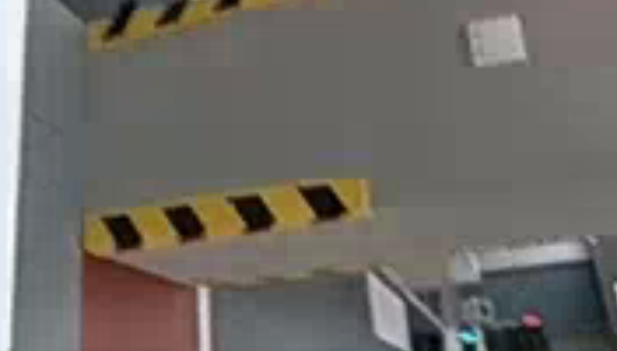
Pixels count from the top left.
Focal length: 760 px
Is the spot at pixel (418,229) set back farther from the camera than the spot at pixel (513,317)? Nope
Is the spot at pixel (324,215) set back farther from the camera than the spot at pixel (439,247)? Nope
Find the distance between the spot at pixel (408,43) and the camera. (in m) 1.98
Tell me the distance from the viewpoint to the spot at pixel (362,135). (in m) 1.95
depth from camera for the spot at pixel (432,229)
(in m) 2.20
